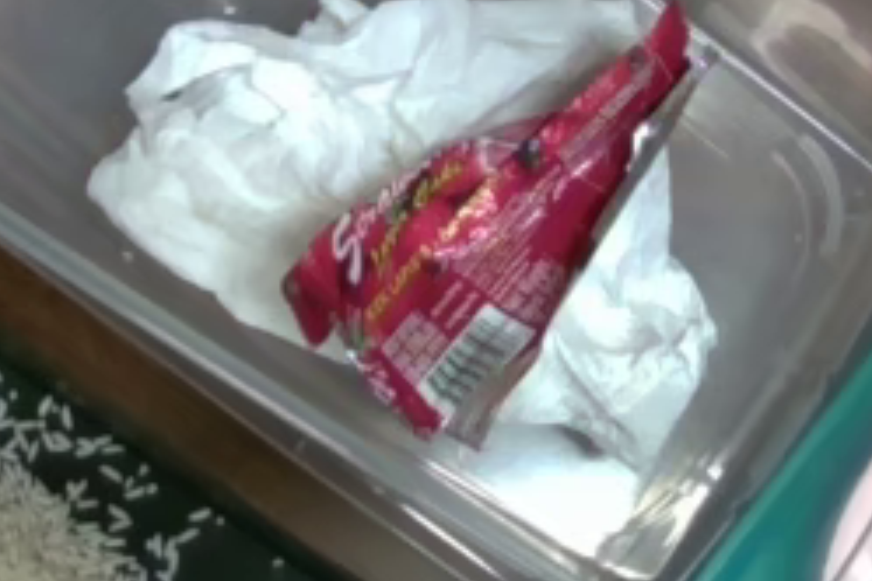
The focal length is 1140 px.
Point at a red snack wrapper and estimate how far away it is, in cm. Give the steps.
Location: (439, 271)
Endpoints: (368, 375), (626, 52)
Size in pixels = √((626 − 368)² + (375 − 52)²) = 413 px
Real size ≈ 11.0 cm
Depth = focal length × real size ÷ size in pixels = 1140 × 11.0 ÷ 413 = 30.4 cm
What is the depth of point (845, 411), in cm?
35.8
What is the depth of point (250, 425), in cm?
33.4
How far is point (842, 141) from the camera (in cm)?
36.3
